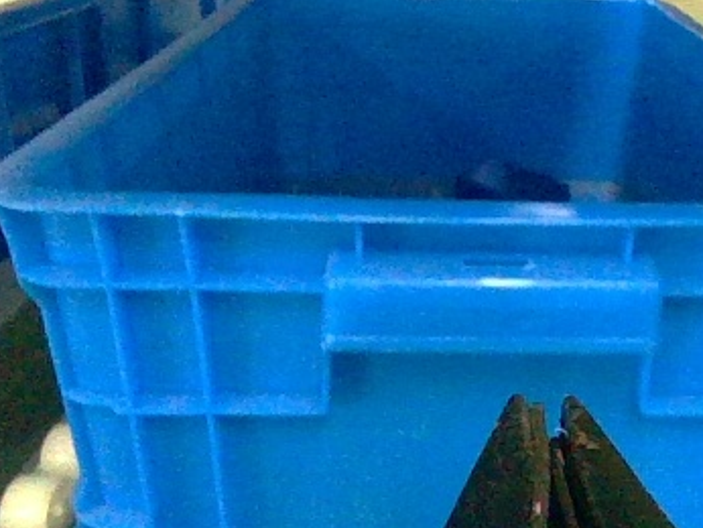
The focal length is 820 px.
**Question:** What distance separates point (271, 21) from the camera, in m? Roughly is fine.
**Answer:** 0.63

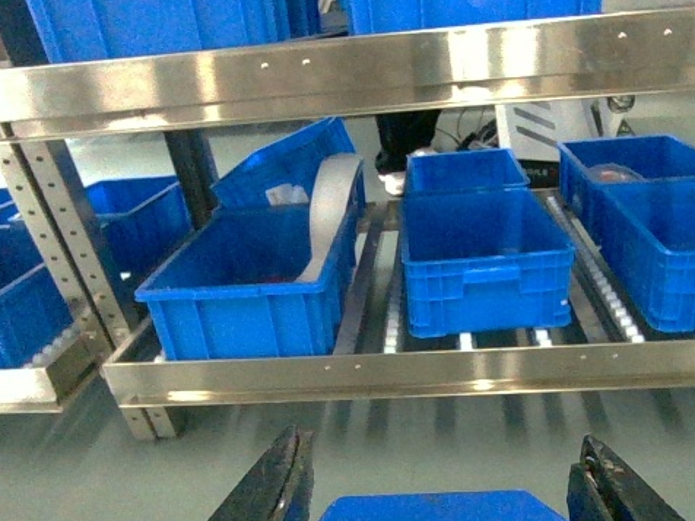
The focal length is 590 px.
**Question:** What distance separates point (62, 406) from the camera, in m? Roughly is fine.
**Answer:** 1.24

